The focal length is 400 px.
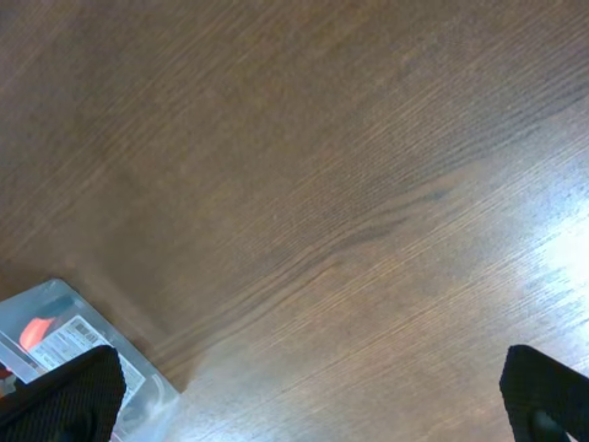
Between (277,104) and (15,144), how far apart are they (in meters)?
0.225

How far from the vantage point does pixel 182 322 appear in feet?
1.176

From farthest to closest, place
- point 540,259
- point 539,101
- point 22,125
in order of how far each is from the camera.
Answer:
point 22,125, point 540,259, point 539,101

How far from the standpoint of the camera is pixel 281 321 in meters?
0.344

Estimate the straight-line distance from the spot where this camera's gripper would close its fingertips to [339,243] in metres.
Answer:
0.225

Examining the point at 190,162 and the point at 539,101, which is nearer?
the point at 539,101

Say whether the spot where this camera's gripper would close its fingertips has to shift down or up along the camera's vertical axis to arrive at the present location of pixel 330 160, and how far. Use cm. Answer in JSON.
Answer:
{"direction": "up", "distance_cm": 8.0}

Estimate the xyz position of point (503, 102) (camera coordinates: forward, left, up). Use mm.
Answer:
(272, -146, 83)

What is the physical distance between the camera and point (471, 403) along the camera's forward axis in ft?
1.111

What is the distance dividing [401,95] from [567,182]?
0.445 ft

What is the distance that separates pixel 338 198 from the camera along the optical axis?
0.308 meters

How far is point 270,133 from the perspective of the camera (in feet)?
0.990

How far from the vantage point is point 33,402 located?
69 mm

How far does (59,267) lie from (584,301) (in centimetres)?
44.1

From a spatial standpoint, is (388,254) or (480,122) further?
(388,254)

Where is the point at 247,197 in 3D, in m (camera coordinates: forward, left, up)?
(0.318, 0.037, 0.019)

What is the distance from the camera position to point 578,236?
288 millimetres

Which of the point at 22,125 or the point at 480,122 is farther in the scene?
the point at 22,125

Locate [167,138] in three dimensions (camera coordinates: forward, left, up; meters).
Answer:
(0.315, 0.099, 0.065)

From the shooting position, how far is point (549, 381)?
0.075 meters

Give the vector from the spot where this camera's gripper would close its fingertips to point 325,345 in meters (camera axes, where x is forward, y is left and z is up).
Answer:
(0.249, -0.024, -0.073)

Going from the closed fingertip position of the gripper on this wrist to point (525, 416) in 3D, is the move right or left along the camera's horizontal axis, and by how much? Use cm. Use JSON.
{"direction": "right", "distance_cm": 4.6}

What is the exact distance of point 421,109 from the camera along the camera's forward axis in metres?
0.281

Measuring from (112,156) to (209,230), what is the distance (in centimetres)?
9.8

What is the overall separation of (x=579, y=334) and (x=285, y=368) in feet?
0.801

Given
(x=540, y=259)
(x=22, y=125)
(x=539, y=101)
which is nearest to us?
(x=539, y=101)

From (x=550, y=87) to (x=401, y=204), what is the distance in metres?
0.128
